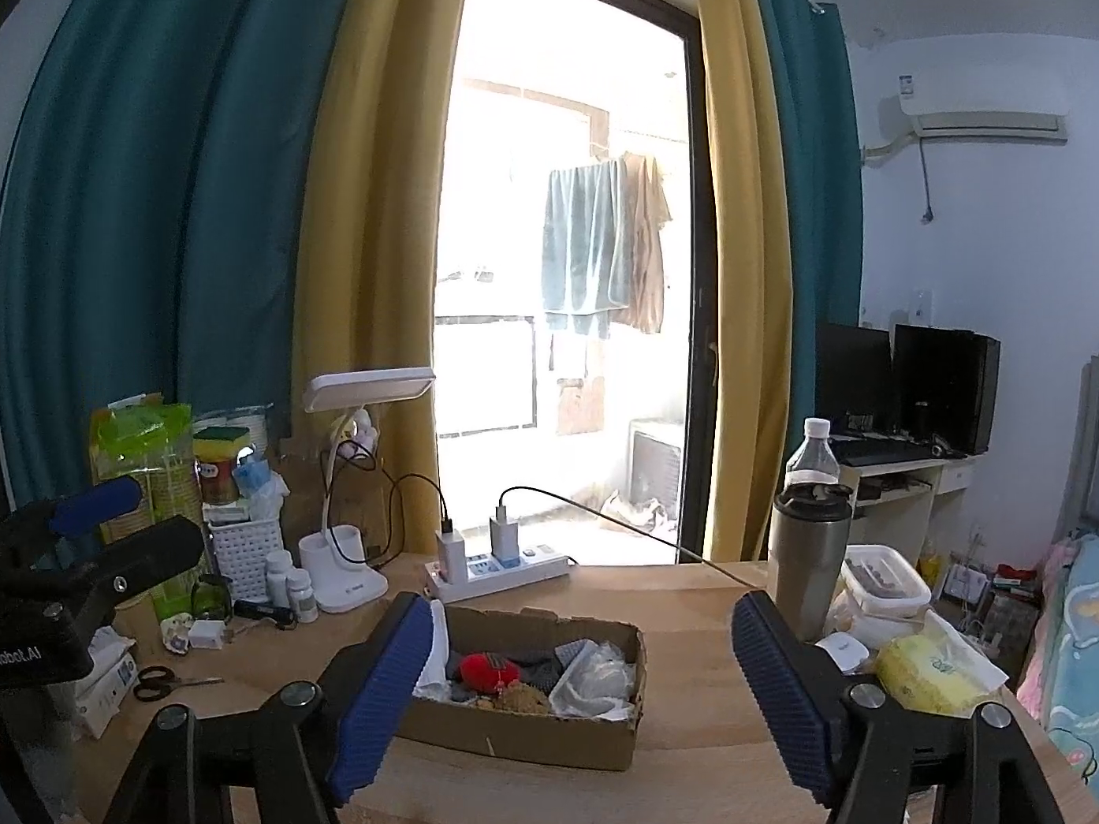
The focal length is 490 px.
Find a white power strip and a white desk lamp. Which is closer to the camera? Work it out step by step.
White power strip: at (538, 563), depth ≈ 63.7 cm
White desk lamp: at (345, 581), depth ≈ 57.4 cm
Compare the depths: 57.4 < 63.7
Closer to the camera: white desk lamp
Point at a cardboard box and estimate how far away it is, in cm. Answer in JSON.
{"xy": [494, 734], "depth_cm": 32.1}
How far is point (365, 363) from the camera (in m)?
0.73
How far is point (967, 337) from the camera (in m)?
1.33
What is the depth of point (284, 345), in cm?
69.0
